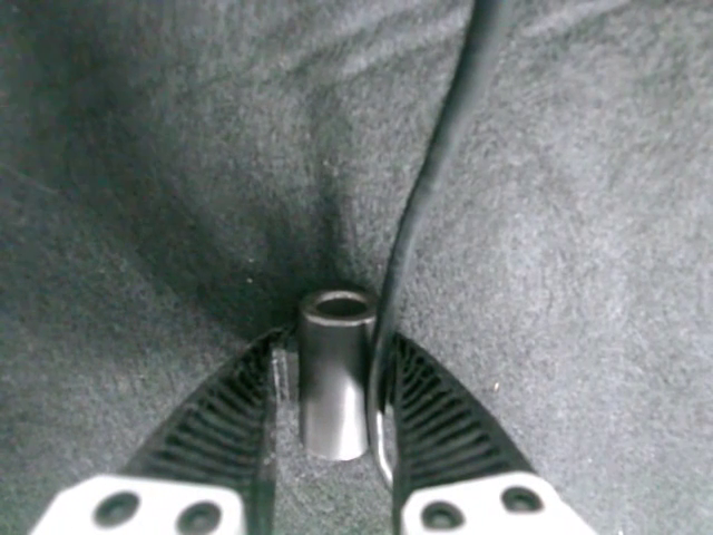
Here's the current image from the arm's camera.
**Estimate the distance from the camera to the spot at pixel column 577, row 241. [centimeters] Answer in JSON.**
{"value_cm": 17.3}

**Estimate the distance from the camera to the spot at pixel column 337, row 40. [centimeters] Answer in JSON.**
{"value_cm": 15.7}

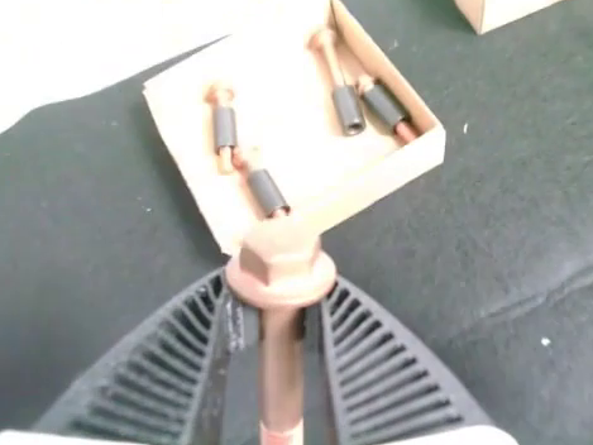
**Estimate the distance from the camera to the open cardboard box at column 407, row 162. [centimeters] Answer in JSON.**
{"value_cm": 35.1}

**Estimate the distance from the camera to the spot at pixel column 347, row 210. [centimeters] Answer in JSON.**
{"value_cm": 36.2}

